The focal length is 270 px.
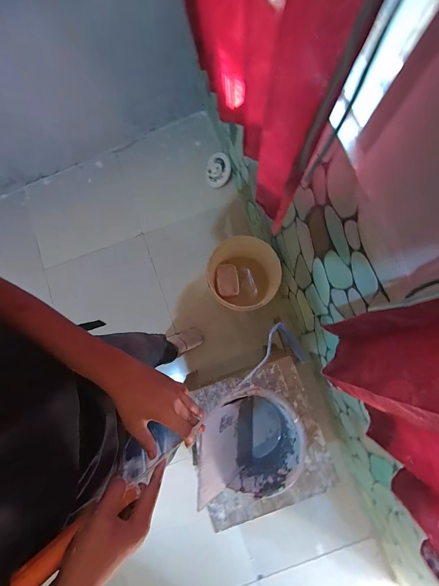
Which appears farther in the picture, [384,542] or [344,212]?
[384,542]

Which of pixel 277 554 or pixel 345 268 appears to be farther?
pixel 277 554

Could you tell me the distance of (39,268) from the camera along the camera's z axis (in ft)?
5.00

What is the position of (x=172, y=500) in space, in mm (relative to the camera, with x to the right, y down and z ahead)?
(-276, 1228, 1577)

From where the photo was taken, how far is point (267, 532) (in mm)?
1403

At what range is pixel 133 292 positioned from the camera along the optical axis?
151.8 cm

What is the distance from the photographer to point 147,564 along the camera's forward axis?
1413mm

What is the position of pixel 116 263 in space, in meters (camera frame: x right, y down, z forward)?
(-0.604, -0.173, 1.558)

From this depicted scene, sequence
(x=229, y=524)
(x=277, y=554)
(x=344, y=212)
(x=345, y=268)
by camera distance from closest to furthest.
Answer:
1. (x=344, y=212)
2. (x=345, y=268)
3. (x=229, y=524)
4. (x=277, y=554)

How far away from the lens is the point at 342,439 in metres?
1.20

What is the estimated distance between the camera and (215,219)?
5.245ft

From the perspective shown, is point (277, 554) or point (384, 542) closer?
point (384, 542)

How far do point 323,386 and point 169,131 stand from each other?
174.0 cm

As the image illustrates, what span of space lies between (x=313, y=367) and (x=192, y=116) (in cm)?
167.6

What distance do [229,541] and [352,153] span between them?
1.83 meters

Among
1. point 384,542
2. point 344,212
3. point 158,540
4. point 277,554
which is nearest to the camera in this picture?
point 344,212

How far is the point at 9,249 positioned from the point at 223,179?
128.3 centimetres

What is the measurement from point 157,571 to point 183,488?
36.3 centimetres

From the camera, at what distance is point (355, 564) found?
119.2 cm

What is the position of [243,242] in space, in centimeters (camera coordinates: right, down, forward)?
(10.6, -22.2, 118.1)

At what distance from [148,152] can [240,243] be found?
37.84 inches

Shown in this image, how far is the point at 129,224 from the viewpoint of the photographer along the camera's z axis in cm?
163.5

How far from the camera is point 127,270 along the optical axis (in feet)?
5.10
